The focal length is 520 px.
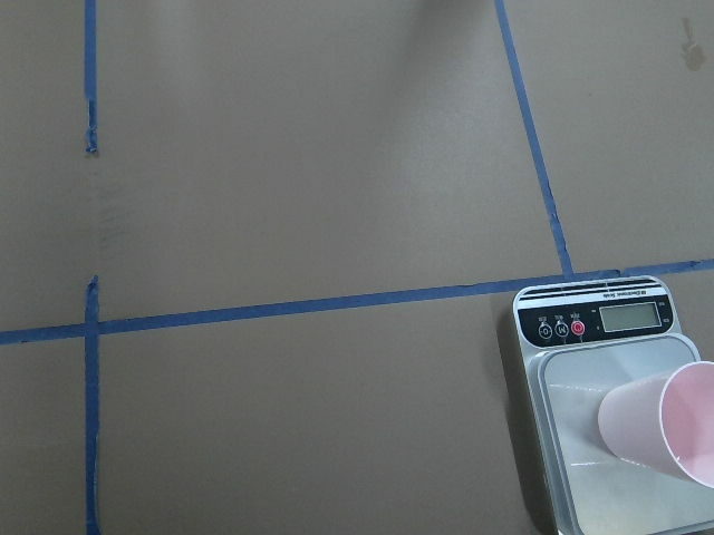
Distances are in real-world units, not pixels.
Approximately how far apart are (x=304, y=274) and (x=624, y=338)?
26.9 cm

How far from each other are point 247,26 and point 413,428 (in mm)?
392

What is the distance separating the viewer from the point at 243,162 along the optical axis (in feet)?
1.476

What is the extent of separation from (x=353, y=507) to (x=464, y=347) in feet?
0.504

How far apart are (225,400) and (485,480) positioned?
0.212 m

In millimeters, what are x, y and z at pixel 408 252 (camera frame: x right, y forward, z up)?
(44, 450, 16)

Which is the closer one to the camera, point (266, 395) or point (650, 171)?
point (266, 395)

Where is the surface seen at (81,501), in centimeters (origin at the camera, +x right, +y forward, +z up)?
(-19.5, 36.5, -16.3)

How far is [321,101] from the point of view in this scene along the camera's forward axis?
476 mm

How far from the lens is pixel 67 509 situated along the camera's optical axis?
36.2 cm

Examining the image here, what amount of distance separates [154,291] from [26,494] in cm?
16.5

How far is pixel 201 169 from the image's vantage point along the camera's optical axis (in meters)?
0.442

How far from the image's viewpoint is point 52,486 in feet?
1.198

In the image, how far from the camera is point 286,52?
485mm

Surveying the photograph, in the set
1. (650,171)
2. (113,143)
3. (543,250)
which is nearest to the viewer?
(113,143)

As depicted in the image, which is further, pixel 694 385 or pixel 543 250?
pixel 543 250

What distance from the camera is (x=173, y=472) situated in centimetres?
37.8

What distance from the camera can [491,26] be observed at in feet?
1.727

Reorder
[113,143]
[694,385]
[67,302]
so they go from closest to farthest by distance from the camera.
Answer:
[694,385] → [67,302] → [113,143]

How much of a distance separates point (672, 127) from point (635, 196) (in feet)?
0.315

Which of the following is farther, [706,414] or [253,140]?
[253,140]

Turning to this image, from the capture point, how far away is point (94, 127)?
43.9 centimetres

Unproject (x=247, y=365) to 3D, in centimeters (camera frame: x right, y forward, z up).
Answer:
(-8.6, 40.6, -7.4)
